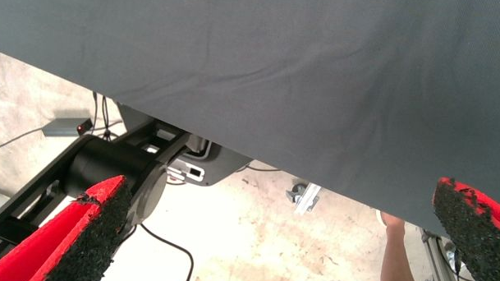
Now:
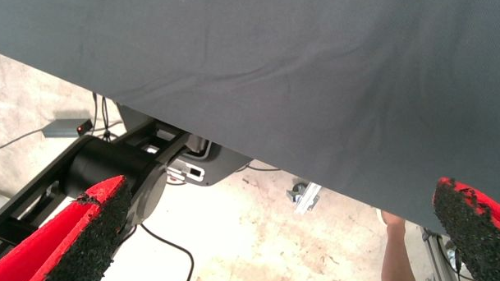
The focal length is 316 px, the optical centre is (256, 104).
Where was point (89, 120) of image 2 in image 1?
[89, 119]
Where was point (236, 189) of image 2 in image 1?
[235, 189]
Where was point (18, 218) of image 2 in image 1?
[18, 218]
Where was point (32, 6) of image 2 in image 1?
[34, 6]
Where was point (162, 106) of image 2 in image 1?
[164, 106]
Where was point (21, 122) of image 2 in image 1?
[21, 121]
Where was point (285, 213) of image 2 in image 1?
[284, 213]
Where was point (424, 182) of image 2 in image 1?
[425, 184]
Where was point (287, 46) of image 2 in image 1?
[289, 47]
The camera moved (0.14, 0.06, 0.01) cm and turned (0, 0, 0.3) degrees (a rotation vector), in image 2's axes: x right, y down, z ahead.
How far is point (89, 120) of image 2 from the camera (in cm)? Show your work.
In image 1: (89, 119)
Lens distortion: small
Without the rotation = (89, 119) rotated by (0, 0, -0.3) degrees = (89, 120)
Disparity in x = 89 - 89 = 0 px, too small to triangulate
Depth ~ 164.1 cm
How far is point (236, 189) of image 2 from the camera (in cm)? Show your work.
In image 1: (235, 189)
Lens distortion: small
Without the rotation = (235, 189) rotated by (0, 0, -0.3) degrees = (235, 189)
Disparity in x = 235 - 236 = -1 px, too small to triangulate
Depth ~ 166.9 cm
